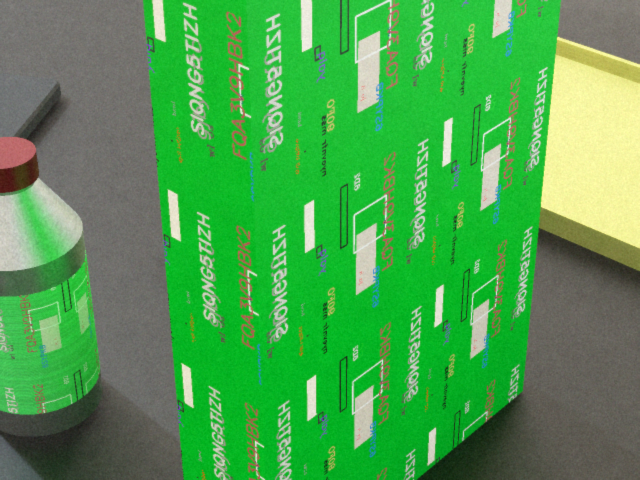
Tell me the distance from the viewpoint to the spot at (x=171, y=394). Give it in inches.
29.1 in.
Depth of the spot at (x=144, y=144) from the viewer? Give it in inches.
37.8 in.
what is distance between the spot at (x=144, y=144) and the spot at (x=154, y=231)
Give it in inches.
4.3 in.
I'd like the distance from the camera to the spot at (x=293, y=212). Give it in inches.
20.6 in.
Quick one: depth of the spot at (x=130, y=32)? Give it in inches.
43.5 in.
